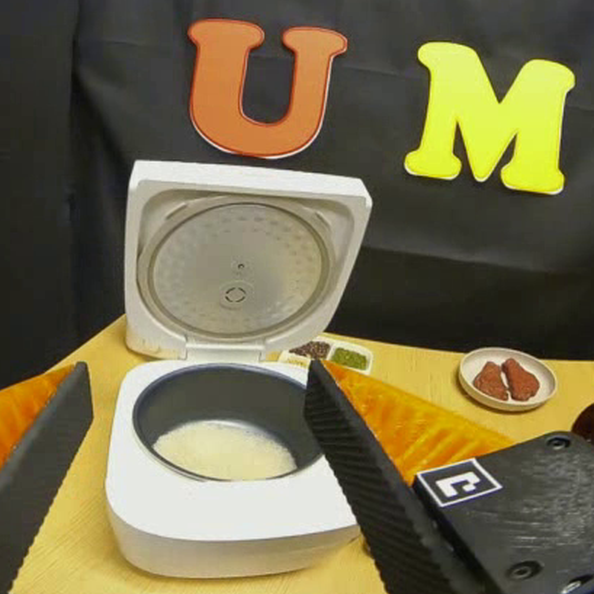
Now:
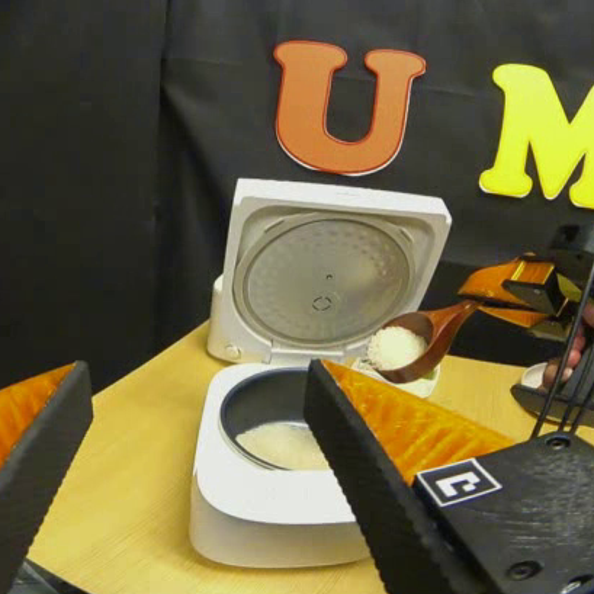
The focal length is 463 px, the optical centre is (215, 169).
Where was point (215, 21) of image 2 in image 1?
[128, 0]
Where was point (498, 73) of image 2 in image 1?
[424, 51]
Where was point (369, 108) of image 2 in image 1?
[287, 87]
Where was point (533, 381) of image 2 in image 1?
[473, 368]
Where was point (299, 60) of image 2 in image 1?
[215, 39]
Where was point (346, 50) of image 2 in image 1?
[264, 28]
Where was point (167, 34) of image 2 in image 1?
[79, 15]
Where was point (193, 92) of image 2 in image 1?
[105, 73]
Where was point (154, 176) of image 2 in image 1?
[66, 163]
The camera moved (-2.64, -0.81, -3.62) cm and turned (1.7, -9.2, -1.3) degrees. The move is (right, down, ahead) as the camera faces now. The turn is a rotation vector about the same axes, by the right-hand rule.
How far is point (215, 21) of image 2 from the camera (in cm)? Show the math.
Match in image 1: (128, 0)
Lens distortion: too large to triangulate
Estimated depth ~ 95.0 cm
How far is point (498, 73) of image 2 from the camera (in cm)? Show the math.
Match in image 1: (424, 51)
Lens distortion: too large to triangulate
Estimated depth ~ 75.6 cm
